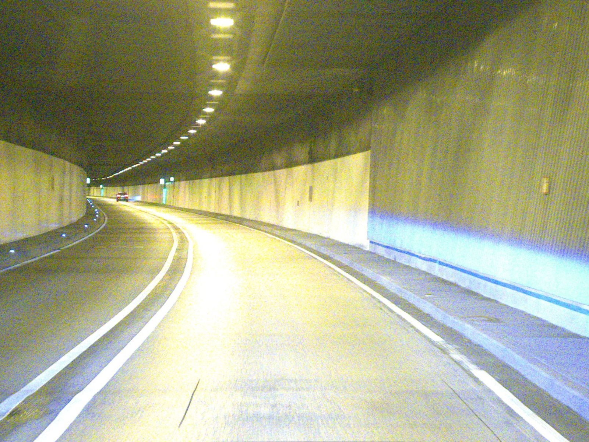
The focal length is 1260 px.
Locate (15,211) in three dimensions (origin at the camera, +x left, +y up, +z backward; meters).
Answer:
(7.40, 0.24, -33.56)

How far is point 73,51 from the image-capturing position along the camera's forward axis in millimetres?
29289

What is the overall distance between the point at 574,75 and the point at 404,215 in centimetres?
1438

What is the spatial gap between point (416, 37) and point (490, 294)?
9.27 metres

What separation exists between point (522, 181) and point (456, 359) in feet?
16.2

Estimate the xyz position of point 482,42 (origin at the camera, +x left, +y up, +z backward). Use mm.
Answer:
(-2906, 2739, -19481)

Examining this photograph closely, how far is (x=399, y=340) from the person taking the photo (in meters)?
13.3

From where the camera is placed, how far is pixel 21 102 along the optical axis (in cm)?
3438

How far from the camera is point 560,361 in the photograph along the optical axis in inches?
421

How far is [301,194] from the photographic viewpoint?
54.6 metres

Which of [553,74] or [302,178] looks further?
[302,178]

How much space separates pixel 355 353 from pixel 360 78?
82.4 feet

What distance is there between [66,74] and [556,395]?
1128 inches

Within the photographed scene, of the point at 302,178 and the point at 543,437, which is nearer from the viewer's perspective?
the point at 543,437

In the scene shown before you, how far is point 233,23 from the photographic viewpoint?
23.3m

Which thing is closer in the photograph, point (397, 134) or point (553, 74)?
point (553, 74)

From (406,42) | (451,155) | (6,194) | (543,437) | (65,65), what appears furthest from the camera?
(65,65)

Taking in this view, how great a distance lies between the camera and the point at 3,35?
26.4 meters

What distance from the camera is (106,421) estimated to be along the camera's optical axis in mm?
8522

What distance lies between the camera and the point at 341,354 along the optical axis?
39.6 feet

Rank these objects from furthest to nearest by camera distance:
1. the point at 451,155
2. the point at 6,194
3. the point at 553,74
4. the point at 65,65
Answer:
the point at 65,65
the point at 6,194
the point at 451,155
the point at 553,74

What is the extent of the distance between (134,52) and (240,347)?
1789 cm

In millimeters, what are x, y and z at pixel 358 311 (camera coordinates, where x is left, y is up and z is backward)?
(-858, -1200, -16875)
